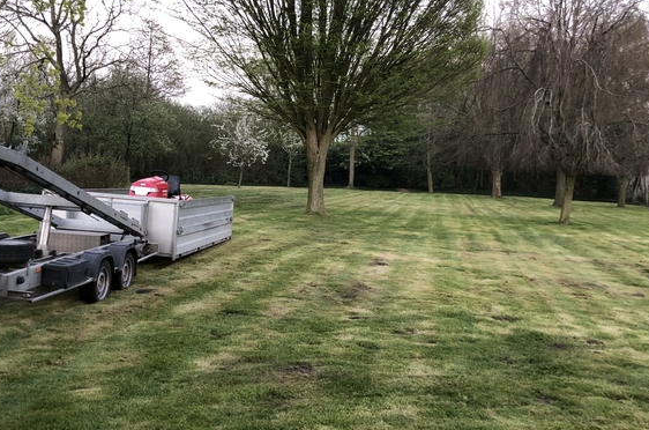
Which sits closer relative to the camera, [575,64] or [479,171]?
[575,64]

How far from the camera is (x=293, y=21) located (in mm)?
17013

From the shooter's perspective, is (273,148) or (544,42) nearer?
(544,42)

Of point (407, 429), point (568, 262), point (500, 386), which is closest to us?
point (407, 429)

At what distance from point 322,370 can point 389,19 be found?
14437 mm

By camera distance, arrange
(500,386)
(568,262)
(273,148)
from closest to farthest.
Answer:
1. (500,386)
2. (568,262)
3. (273,148)

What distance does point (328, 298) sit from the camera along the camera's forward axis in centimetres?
718

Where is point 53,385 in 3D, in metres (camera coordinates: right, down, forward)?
(-2.01, 1.26, 3.98)

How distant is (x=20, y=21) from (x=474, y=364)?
74.5ft

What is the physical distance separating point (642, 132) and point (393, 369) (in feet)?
74.7

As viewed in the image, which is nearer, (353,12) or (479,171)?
(353,12)

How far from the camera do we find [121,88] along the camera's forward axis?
32.8 metres

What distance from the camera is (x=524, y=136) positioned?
18232mm

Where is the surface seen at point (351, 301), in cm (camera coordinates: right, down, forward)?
(34, 111, 711)

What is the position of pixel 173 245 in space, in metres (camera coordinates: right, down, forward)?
(-2.25, 0.45, 7.98)

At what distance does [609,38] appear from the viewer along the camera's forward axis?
57.3 feet

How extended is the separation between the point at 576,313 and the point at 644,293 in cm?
239

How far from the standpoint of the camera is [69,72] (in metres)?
27.0

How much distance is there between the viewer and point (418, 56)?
1724 centimetres

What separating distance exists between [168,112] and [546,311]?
30.4 metres

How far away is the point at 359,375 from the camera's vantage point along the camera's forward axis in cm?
449

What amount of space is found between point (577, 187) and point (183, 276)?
47322 mm

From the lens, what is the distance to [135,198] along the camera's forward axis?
25.1 feet
